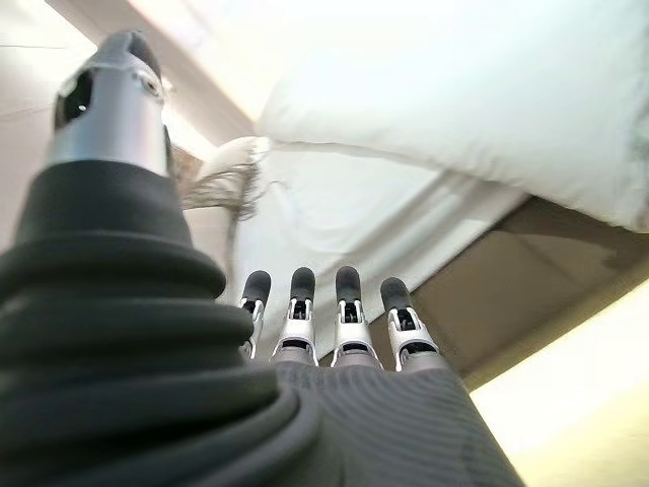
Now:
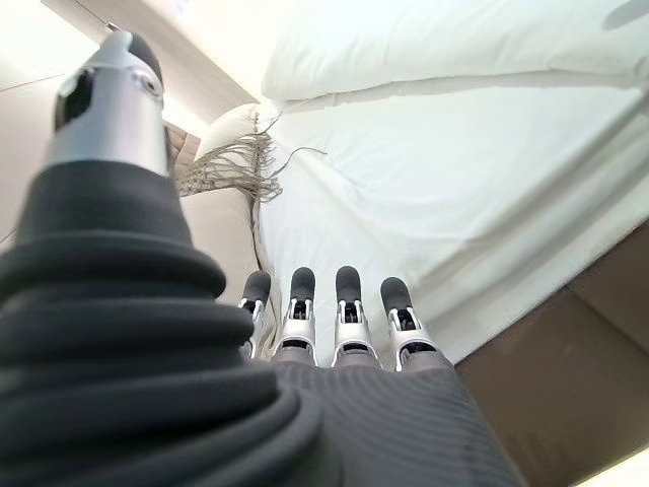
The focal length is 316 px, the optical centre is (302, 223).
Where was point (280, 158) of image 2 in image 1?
[260, 187]
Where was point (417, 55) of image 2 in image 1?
[343, 129]
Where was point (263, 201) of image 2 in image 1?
[241, 220]
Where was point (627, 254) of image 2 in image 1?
[447, 273]
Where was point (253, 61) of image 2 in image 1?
[260, 95]
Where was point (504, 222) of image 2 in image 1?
[369, 246]
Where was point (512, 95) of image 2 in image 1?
[387, 166]
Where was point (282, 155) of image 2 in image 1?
[262, 185]
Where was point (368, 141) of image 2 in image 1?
[314, 183]
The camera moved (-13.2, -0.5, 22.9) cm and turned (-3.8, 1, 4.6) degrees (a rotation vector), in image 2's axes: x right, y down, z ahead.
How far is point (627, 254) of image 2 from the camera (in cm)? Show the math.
Same point in image 1: (447, 273)
Lens distortion: too large to triangulate
Depth by eye ≈ 41.4 cm
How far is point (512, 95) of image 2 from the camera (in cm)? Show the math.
Same point in image 1: (387, 166)
Lens distortion: too large to triangulate
Depth by eye ≈ 45.6 cm
